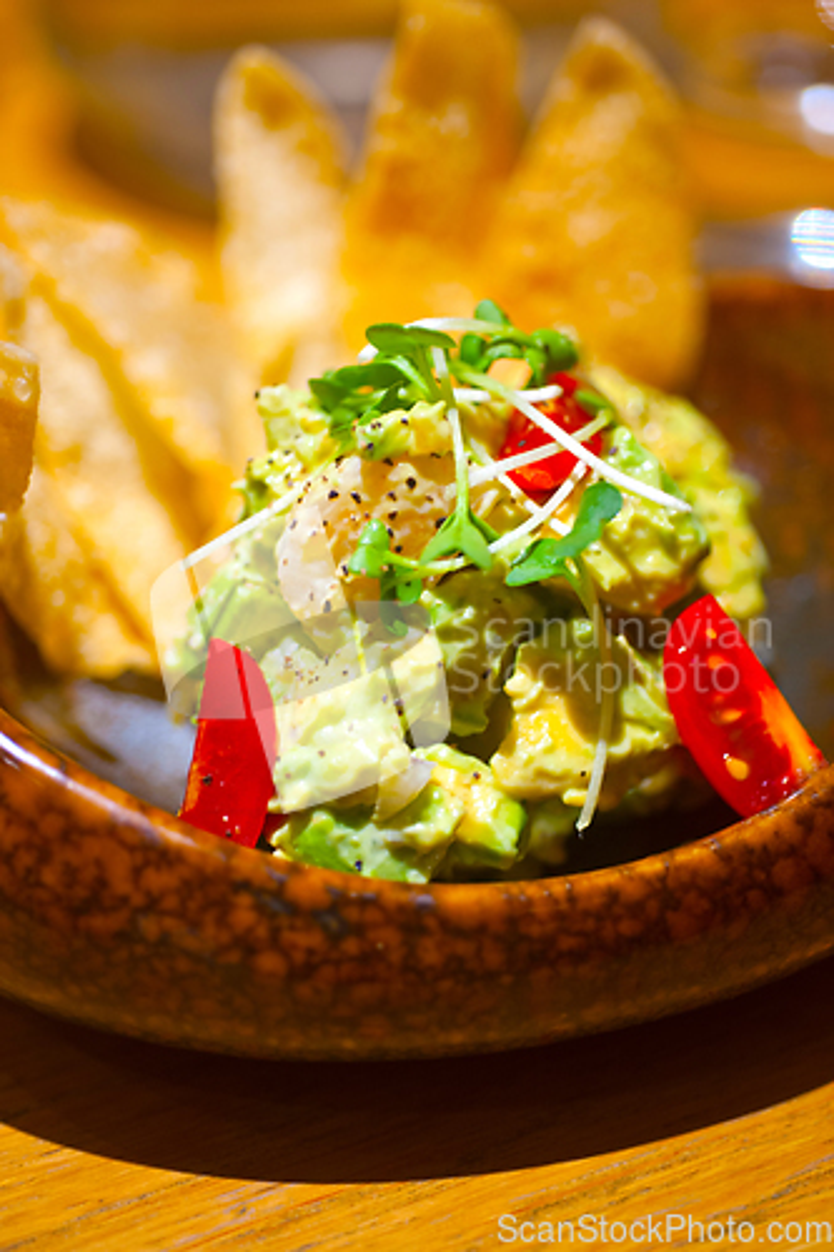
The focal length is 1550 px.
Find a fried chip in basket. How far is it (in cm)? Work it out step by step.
Location: (281, 219)
Edges: (261, 48), (261, 439)
Span in the image = 439 - 48 = 391 px
Real span ≈ 7.5 cm
Distance from the camera = focal length × real span / span in the image = 1550 × 7.5 / 391 = 29.7 cm
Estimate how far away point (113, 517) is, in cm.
23.8
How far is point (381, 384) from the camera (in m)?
0.20
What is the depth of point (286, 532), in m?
0.20
